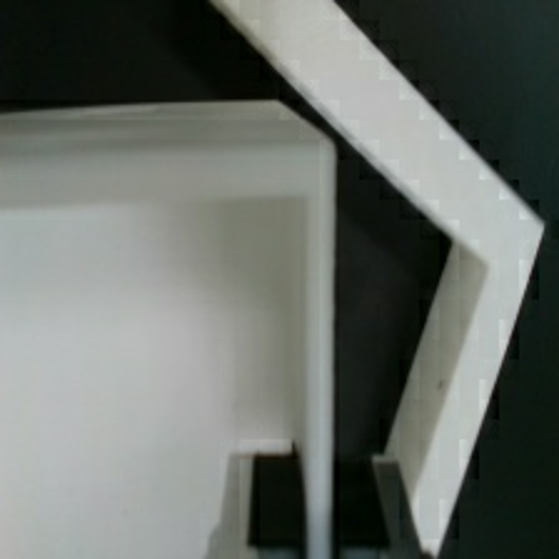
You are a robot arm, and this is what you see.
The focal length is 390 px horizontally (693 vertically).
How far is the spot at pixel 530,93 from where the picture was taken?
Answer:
19.5 centimeters
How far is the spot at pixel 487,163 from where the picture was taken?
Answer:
19.7 centimeters
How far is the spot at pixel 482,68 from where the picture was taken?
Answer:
19.1 centimeters
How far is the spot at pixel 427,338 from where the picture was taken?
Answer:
20.2 centimeters
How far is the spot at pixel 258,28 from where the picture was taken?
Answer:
14.5 centimeters
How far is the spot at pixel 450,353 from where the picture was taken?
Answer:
18.4 centimeters
